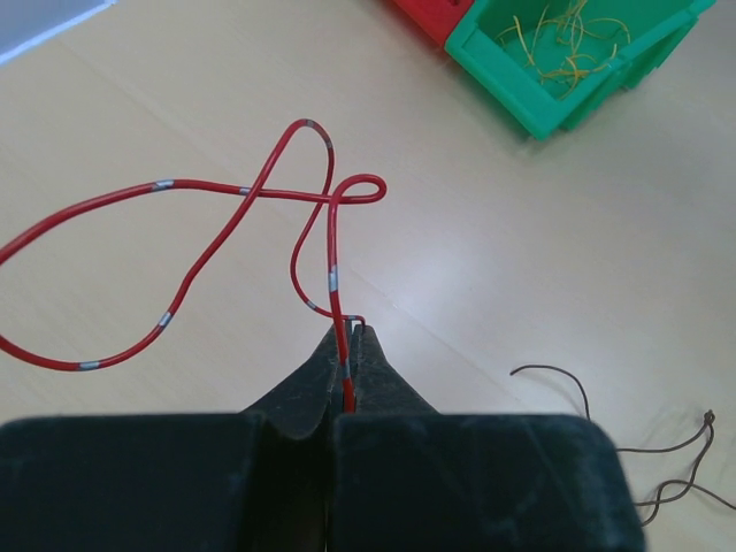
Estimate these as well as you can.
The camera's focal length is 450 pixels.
1. In the actual world, the spot at pixel (x=529, y=366) is how far from the spot at pixel (x=415, y=183) in millimeters?
162 mm
2. Which of the spot at pixel (x=685, y=56) and the spot at pixel (x=196, y=169) is at the front, depth-wise?
the spot at pixel (x=196, y=169)
3. Does the spot at pixel (x=715, y=460) sit beyond the 700 mm mark from the camera?
no
4. How much distance separates the camera from the spot at pixel (x=516, y=81) in millimeters?
357 mm
5. The spot at pixel (x=196, y=169) is how far from the spot at pixel (x=715, y=460) in millimeters?
421 mm
